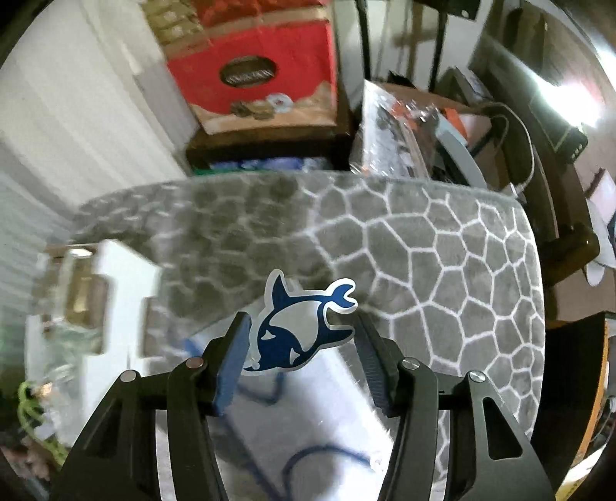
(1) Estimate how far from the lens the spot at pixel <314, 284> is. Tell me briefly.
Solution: The depth is 157 millimetres.
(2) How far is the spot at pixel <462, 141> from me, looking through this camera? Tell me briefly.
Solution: Maybe 367 millimetres.
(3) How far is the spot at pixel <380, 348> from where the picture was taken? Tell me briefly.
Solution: Maybe 83 millimetres.
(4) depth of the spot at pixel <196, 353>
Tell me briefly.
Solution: Around 149 millimetres.
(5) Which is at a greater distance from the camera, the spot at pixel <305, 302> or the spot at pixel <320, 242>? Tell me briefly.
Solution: The spot at pixel <320, 242> is the more distant one.
